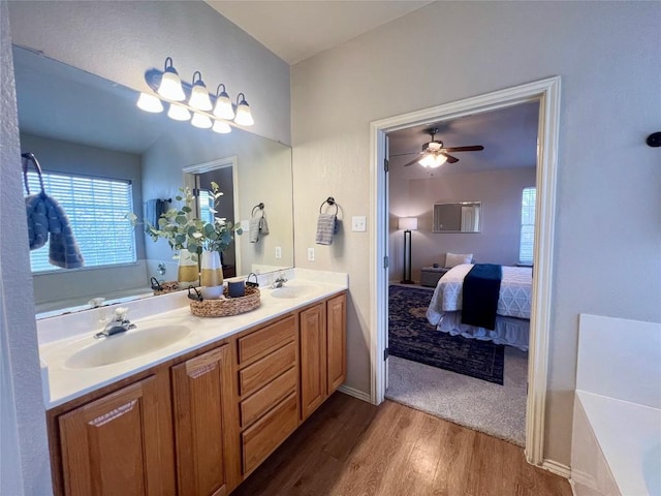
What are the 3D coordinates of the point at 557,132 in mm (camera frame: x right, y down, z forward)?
(1099, -558, 1348)

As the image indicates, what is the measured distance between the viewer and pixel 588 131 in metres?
1.30

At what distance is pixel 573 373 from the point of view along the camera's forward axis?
141cm

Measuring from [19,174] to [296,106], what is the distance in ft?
6.47

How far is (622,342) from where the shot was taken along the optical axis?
1.29 m

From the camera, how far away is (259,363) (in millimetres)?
1372

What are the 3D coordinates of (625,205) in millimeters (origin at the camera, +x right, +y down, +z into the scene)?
(1329, -193, 1253)

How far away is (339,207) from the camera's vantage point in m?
2.09

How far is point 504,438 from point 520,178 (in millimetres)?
5017

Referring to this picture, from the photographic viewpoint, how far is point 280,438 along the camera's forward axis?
1506mm

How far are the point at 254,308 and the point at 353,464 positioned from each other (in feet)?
3.34

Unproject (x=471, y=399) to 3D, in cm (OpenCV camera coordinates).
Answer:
(104, 111, 205)

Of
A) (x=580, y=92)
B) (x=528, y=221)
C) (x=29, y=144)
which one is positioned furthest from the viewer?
(x=528, y=221)

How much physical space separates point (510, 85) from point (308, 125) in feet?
4.42

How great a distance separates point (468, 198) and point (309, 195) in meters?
4.62

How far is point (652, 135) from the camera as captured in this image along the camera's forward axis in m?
1.18

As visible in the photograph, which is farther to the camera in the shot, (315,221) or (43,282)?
(315,221)

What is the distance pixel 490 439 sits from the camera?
1690 millimetres

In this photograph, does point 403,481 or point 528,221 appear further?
point 528,221

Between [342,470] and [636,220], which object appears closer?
[636,220]

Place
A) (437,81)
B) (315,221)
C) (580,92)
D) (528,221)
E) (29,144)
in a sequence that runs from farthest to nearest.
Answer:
(528,221)
(315,221)
(437,81)
(580,92)
(29,144)

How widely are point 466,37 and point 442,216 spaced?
15.4ft

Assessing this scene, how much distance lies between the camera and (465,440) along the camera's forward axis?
1.69m
